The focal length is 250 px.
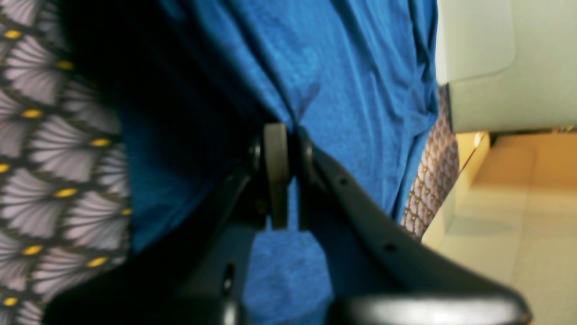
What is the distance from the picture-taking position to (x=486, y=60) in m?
0.446

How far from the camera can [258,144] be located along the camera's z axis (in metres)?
0.101

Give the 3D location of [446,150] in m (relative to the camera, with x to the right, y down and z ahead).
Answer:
(0.319, -0.024, 0.498)

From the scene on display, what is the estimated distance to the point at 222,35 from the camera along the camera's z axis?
108 mm

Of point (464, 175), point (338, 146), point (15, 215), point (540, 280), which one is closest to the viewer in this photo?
point (15, 215)

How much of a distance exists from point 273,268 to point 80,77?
0.170 meters

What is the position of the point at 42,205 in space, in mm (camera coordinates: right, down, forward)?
(-115, 20, 114)

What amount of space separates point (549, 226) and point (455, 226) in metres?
0.141

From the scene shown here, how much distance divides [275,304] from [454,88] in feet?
1.720

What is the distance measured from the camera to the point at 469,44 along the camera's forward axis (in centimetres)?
45.0

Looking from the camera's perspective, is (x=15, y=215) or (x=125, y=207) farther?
(x=125, y=207)

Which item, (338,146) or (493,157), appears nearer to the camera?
(338,146)

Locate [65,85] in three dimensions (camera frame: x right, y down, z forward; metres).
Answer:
(-0.110, -0.038, 0.121)

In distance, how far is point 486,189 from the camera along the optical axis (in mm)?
578

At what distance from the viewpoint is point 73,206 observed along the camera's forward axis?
0.400 feet

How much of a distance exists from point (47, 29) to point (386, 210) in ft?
1.112

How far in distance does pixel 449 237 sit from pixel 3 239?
0.578 meters

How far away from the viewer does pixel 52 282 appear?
11.6cm

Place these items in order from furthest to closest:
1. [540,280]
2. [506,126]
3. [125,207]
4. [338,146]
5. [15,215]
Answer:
[506,126], [540,280], [338,146], [125,207], [15,215]

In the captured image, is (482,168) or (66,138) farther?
(482,168)

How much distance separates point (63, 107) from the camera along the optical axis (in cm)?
12.0

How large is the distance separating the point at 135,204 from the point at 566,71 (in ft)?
2.051

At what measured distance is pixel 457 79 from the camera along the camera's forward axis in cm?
48.4
